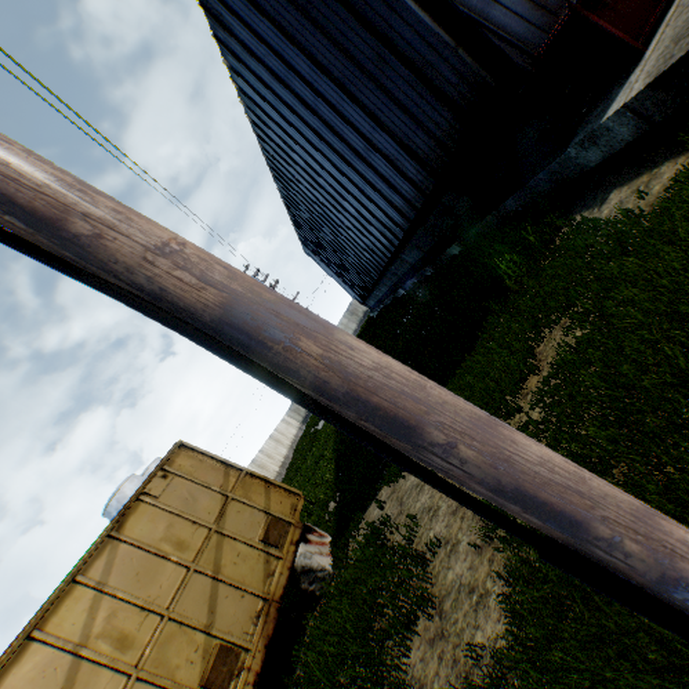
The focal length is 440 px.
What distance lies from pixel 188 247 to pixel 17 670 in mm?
8048

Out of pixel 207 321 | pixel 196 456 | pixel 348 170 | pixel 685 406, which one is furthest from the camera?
pixel 348 170

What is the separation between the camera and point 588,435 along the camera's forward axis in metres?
3.41

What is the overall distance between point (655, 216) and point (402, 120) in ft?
23.7

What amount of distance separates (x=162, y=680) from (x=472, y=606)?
5280 millimetres

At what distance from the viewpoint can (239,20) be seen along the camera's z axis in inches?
487

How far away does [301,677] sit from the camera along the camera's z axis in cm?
739

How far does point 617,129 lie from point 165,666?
10.2m

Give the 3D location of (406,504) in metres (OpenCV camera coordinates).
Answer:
(1.05, 2.61, 7.41)

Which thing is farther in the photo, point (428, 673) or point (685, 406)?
point (428, 673)

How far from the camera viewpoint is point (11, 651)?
260 inches

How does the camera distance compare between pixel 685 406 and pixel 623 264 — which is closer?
pixel 685 406

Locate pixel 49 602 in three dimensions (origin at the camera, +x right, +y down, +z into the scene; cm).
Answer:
(-436, 381, 720)

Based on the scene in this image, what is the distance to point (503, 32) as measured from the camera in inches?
278

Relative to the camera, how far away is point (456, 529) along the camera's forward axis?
5.29 m

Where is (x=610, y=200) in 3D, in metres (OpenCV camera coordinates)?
(3.76, -2.02, 5.83)

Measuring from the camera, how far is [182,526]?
9.05 m

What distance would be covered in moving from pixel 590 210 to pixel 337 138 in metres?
10.1

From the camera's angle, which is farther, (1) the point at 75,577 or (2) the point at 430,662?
(1) the point at 75,577

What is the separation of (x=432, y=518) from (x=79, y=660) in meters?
5.40

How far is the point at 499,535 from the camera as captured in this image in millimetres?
4282

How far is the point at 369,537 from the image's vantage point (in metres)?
7.87

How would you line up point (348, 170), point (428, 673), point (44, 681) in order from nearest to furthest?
1. point (428, 673)
2. point (44, 681)
3. point (348, 170)
